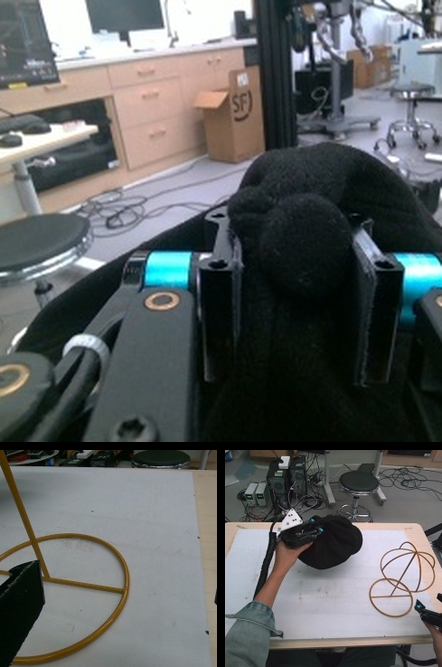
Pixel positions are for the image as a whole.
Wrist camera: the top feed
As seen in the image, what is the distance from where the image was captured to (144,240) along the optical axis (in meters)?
2.063

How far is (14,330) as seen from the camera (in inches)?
59.25

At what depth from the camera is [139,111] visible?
280.2 cm

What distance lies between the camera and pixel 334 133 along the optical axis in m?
3.428

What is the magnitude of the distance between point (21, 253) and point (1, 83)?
915 mm

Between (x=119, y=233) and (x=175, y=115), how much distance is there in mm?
1228

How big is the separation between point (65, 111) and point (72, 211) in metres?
0.601

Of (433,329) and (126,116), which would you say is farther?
(126,116)

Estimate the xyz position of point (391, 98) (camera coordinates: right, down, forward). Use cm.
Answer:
(188.8, -135.7, 429.7)

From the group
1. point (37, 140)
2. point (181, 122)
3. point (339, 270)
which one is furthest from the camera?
point (181, 122)

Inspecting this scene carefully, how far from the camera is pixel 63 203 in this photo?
2.553 metres

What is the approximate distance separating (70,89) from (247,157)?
131.3 cm

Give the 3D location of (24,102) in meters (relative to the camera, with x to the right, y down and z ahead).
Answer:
(-1.088, -0.662, 2.292)

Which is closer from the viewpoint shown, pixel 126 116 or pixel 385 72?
pixel 126 116

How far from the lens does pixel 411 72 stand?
3.653m

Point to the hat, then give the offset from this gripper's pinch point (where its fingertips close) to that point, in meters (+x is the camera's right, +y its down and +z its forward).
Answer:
[299, 243], offset (0.001, -0.002, -0.023)

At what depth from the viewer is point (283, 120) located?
1.314 m

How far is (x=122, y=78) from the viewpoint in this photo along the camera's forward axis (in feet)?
8.752
